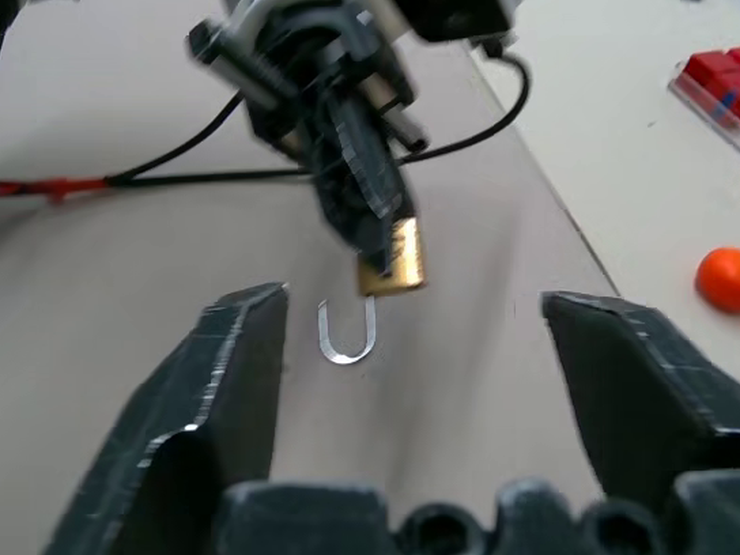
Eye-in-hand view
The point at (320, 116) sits 7.4 inches from the camera.
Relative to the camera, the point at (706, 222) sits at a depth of 14.9 inches.
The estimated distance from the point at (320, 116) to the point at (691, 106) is 16.8 inches.
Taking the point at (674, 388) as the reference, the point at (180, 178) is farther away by 10.9 inches.
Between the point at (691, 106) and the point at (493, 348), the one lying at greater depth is the point at (691, 106).
